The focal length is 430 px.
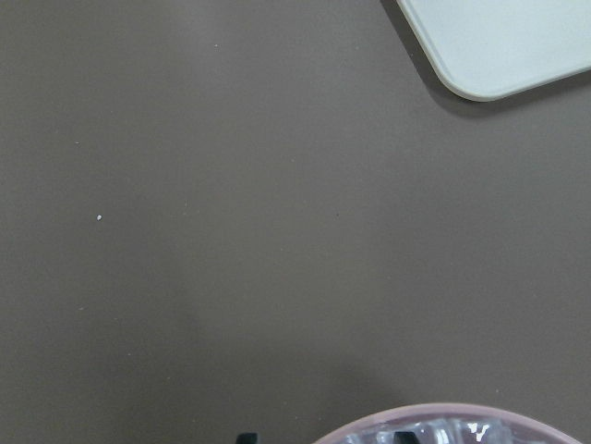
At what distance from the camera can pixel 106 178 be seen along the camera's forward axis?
29.8 cm

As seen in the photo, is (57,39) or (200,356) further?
(57,39)

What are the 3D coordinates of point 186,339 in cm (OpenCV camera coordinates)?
(-6.7, 7.1, 26.6)

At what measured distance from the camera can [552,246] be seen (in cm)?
29.0

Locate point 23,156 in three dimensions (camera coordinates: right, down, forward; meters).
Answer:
(-0.192, -0.048, 0.302)

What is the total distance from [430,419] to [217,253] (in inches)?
6.35

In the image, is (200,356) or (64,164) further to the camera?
(64,164)

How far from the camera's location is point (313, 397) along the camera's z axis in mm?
257

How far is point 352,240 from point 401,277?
0.132 ft

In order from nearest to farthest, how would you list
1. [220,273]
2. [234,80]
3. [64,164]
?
1. [220,273]
2. [64,164]
3. [234,80]

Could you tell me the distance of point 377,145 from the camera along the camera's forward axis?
310 mm

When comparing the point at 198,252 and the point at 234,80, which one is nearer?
the point at 198,252

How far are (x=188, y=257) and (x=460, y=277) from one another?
17.8 cm

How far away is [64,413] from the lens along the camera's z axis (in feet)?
0.82

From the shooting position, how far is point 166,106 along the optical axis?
1.039 ft

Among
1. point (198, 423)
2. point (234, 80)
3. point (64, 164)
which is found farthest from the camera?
point (234, 80)

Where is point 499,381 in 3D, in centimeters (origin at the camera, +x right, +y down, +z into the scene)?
(12.4, 9.6, 26.2)

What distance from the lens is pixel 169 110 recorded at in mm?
316

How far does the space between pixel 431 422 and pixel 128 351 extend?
0.18m

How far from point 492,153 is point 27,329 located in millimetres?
333

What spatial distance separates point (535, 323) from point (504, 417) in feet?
0.37

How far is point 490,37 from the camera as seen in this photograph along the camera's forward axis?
1.117 ft

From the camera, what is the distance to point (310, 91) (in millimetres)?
323
